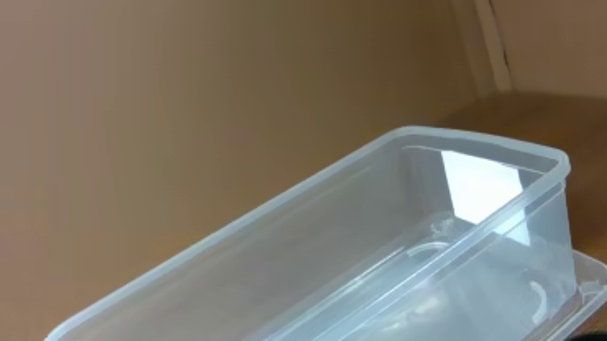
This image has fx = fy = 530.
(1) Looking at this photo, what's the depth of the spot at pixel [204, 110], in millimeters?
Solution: 614
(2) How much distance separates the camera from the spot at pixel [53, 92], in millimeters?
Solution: 555
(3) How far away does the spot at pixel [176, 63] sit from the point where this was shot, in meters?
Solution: 0.594
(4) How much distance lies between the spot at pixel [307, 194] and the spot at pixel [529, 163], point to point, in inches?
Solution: 6.7
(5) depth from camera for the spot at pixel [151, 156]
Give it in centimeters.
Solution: 60.1
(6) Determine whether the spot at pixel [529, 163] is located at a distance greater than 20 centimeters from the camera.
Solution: yes
